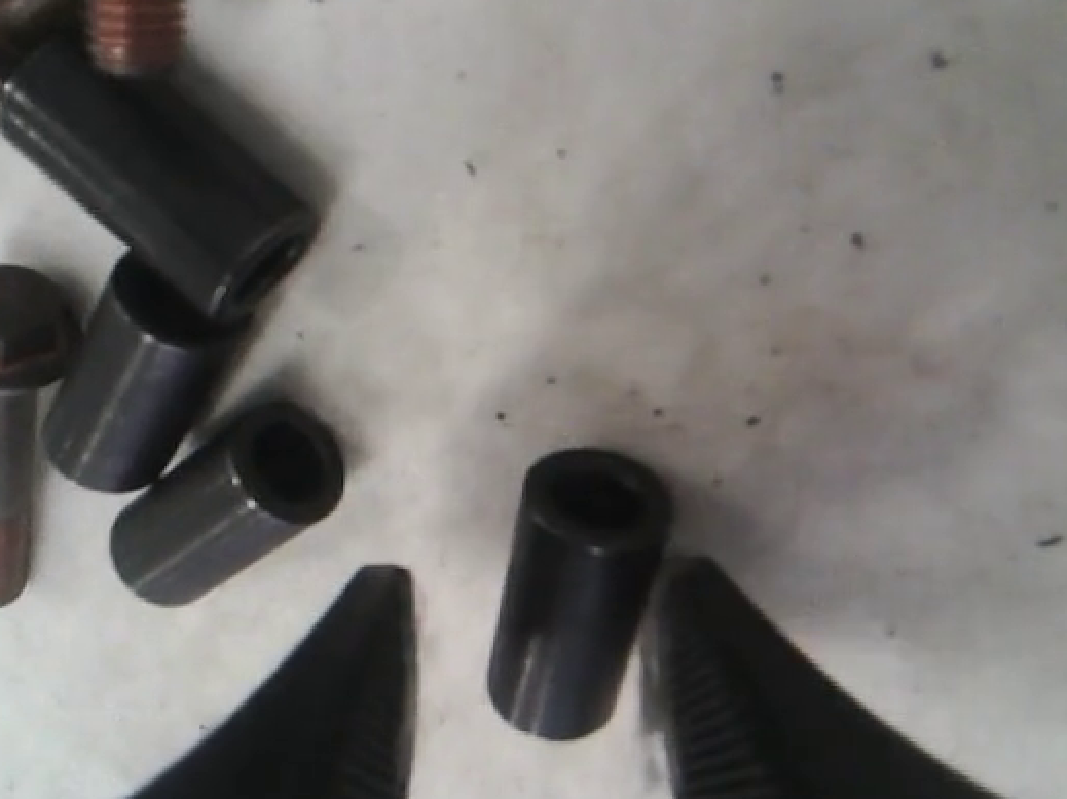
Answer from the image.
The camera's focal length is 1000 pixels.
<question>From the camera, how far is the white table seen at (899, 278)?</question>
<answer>10.1 cm</answer>
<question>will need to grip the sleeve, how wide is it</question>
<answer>1.8 cm</answer>
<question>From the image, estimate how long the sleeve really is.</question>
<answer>3.7 cm</answer>
